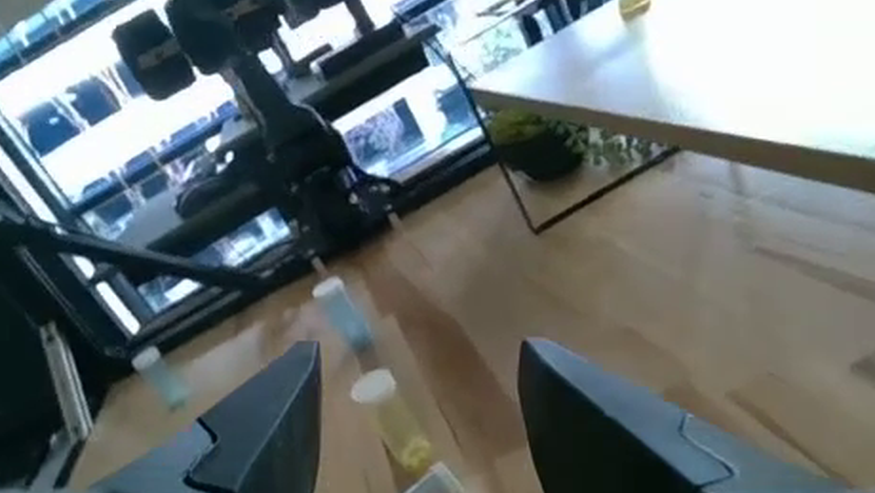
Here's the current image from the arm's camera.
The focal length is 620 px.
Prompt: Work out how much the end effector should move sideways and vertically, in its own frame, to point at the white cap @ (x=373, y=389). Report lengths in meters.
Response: left: 0.010 meters, down: 0.141 meters

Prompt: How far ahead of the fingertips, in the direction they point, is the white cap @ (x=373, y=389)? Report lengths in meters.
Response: 0.212 meters

